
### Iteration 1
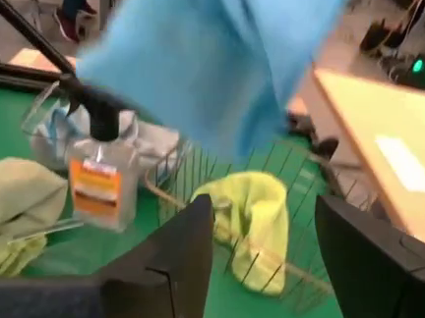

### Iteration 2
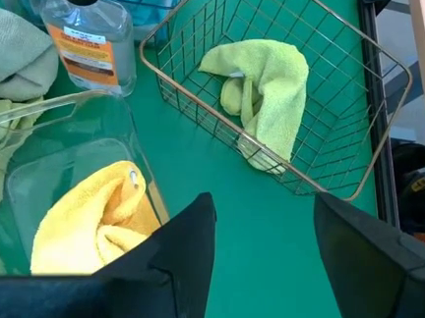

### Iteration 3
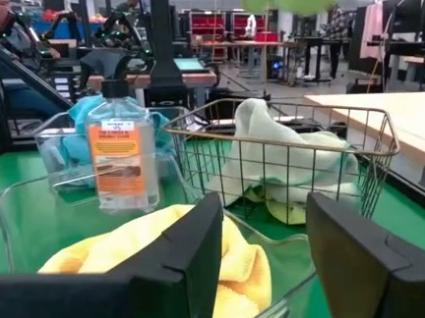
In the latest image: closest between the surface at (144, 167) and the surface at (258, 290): surface at (258, 290)
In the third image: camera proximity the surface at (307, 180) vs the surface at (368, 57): surface at (307, 180)
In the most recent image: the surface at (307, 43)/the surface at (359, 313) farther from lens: surface at (307, 43)
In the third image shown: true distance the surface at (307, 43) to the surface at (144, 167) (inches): 205
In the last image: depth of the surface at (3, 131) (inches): 28
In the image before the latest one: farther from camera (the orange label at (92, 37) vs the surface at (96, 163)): surface at (96, 163)
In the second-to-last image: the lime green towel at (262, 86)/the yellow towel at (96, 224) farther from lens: lime green towel
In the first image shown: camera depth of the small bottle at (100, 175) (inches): 16
